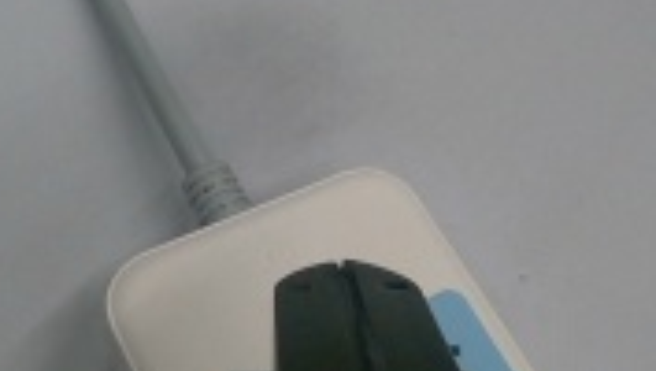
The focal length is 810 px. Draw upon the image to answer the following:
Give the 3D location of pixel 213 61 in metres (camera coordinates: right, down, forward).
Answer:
(-0.031, -0.033, 0.218)

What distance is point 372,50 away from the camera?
232 mm

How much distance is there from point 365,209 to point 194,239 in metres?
0.036

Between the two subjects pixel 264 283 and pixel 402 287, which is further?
pixel 264 283

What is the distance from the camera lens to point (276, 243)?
6.33 inches

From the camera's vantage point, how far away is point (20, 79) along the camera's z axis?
0.665ft

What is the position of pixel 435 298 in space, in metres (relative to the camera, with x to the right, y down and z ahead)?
(0.021, 0.023, 0.161)

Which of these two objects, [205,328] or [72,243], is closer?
[205,328]

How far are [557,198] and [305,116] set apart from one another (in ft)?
0.230

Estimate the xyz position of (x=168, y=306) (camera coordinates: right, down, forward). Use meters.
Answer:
(-0.030, 0.023, 0.150)

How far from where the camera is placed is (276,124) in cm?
21.2

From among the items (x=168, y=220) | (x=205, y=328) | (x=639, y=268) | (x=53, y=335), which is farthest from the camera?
(x=639, y=268)

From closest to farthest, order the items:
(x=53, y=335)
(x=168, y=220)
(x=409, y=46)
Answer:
(x=53, y=335), (x=168, y=220), (x=409, y=46)

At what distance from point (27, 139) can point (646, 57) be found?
7.06 inches

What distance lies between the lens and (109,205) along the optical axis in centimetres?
19.0

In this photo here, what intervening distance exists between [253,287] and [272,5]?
0.342ft

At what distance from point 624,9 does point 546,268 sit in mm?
99

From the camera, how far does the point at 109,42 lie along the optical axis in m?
0.214

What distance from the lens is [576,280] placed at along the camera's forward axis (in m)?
0.206

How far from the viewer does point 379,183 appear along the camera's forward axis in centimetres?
17.3

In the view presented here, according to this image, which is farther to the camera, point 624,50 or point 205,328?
point 624,50

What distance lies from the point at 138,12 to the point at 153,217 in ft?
0.207

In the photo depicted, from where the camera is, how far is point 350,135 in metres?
0.215
